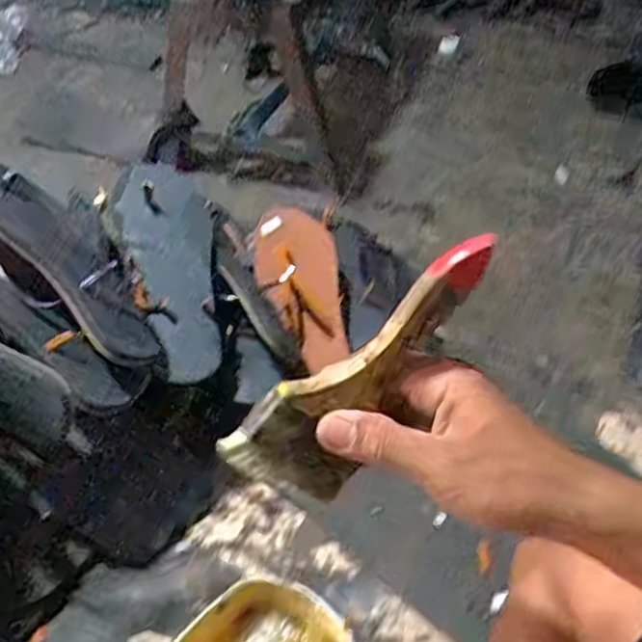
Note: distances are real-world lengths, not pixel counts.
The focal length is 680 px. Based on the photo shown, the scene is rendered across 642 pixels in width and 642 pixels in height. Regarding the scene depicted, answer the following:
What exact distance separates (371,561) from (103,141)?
0.788 meters

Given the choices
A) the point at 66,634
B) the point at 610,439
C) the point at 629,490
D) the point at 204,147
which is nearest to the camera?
the point at 629,490

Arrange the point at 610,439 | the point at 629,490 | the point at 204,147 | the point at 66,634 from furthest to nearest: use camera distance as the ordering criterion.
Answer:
the point at 204,147, the point at 610,439, the point at 66,634, the point at 629,490

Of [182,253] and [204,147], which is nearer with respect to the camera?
[182,253]

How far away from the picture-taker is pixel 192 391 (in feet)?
2.060

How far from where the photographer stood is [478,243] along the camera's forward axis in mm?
322

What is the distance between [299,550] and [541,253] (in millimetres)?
505

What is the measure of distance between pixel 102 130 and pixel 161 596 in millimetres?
773

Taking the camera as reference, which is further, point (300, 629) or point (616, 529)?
point (300, 629)

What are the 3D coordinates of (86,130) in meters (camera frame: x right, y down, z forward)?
(-0.383, -0.311, 1.105)

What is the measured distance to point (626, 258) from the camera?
0.866 metres

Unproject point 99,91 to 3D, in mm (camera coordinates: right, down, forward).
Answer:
(-381, -396, 1166)

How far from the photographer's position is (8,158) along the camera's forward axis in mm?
1160

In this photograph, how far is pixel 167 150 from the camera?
1124 millimetres

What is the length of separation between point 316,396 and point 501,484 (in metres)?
0.098

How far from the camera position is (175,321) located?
2.050 ft

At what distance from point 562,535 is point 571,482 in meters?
0.032

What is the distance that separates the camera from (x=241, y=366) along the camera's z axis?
0.652 meters

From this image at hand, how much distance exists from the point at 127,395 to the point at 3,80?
97.7 cm

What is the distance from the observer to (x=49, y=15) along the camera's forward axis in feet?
5.229

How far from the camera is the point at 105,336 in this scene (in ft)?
1.941

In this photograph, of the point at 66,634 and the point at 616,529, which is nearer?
the point at 616,529

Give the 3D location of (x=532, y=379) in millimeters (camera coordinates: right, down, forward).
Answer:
(264, 73, 845)
